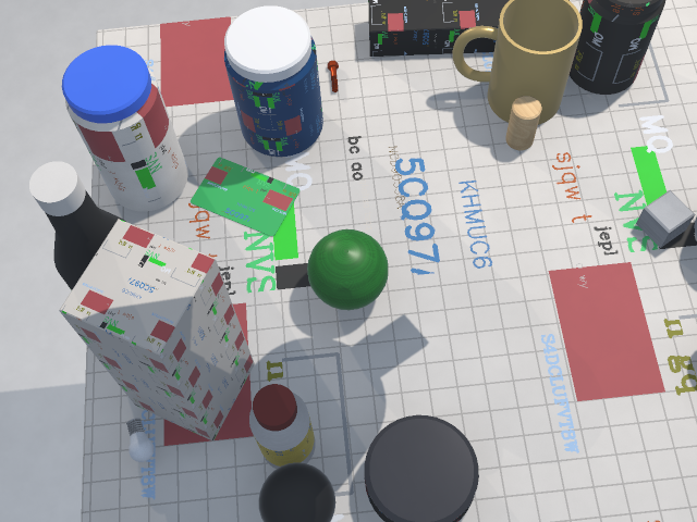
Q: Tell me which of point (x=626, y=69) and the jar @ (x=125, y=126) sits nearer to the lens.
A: the jar @ (x=125, y=126)
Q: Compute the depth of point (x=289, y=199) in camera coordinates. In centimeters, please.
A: 82.0 cm
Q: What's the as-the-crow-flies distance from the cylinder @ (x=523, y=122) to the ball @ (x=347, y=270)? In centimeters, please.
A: 21.4 cm
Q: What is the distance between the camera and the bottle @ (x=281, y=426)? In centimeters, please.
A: 62.7 cm
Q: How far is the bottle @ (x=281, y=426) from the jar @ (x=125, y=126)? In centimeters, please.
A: 26.3 cm
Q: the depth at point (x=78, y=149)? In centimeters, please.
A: 193.1 cm
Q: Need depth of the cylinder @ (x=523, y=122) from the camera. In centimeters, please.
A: 79.5 cm
